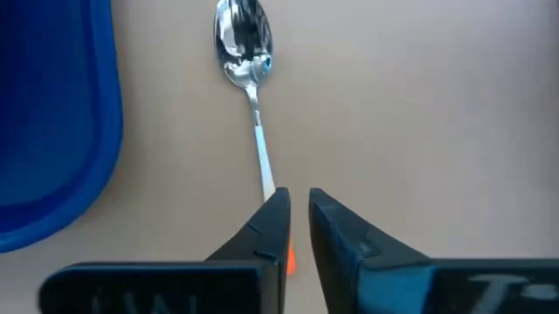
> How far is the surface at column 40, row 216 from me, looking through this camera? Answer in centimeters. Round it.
15
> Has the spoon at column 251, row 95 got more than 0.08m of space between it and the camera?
yes
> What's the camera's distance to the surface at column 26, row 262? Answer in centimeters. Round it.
17
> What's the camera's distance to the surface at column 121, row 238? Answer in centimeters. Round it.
17
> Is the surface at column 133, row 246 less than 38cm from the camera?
yes
